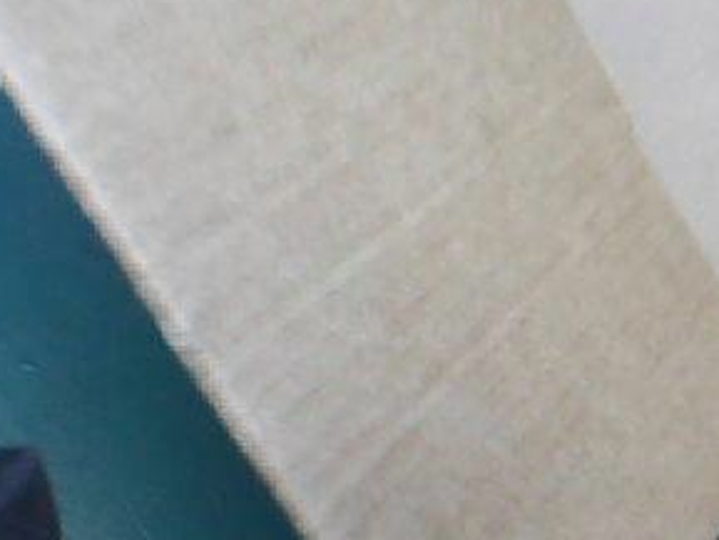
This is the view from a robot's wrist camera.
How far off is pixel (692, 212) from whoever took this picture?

252 mm.

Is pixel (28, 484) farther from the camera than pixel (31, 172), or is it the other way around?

Pixel (31, 172).

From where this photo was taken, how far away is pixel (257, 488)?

265 mm.

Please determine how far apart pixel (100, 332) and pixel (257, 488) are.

47 mm.

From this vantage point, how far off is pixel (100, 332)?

262 mm.

